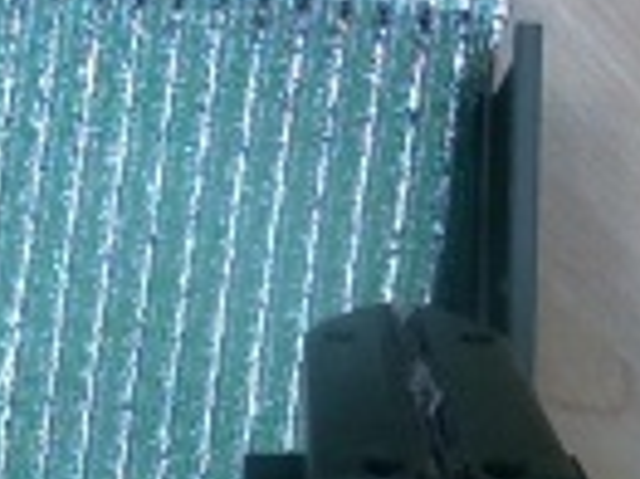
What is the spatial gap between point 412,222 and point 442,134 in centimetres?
1.2

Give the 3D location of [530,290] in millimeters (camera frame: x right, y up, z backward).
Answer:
(24, -6, -124)

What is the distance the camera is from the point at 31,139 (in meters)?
0.152

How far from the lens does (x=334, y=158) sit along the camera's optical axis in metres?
0.148

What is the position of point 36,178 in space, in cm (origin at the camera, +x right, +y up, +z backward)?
(-4.0, 0.8, -15.1)

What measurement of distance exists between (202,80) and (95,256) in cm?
2.9

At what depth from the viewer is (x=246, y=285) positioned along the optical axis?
148mm

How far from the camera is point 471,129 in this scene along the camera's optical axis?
14.5 centimetres

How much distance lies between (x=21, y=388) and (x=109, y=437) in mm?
15

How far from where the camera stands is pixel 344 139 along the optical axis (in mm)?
148

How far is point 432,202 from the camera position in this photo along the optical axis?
0.146 metres

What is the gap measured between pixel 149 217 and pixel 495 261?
0.049 metres

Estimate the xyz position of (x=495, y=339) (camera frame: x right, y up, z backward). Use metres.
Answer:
(0.018, -0.010, -0.108)

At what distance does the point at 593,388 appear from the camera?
17.3 centimetres

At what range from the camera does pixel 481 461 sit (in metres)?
0.080

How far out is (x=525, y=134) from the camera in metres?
0.129

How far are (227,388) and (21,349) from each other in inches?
1.19
